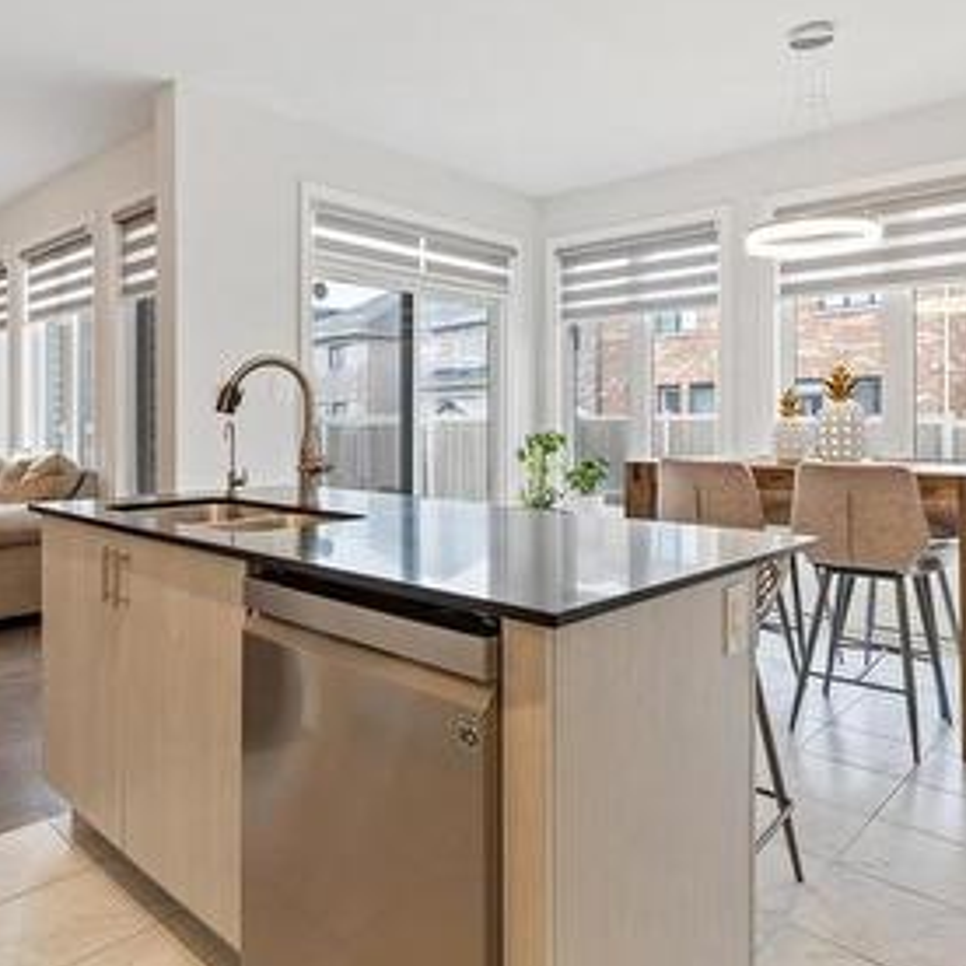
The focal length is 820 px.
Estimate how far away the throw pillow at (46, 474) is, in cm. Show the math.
Edge pixels: (20, 477), (82, 477)
Actual span ≈ 35.7 cm
Span in pixels = 82 - 20 = 62 px
Distance = focal length * actual span / span in pixels = 820 * 35.7 / 62 = 472.2 cm
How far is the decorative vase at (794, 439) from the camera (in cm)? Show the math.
Edge pixels: (793, 415), (793, 463)
Actual span ≈ 20.5 cm
Span in pixels = 463 - 415 = 48 px
Distance = focal length * actual span / span in pixels = 820 * 20.5 / 48 = 350.2 cm
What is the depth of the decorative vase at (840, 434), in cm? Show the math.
Edge pixels: (843, 400), (843, 462)
Actual span ≈ 25.1 cm
Span in pixels = 462 - 400 = 62 px
Distance = focal length * actual span / span in pixels = 820 * 25.1 / 62 = 332.0 cm
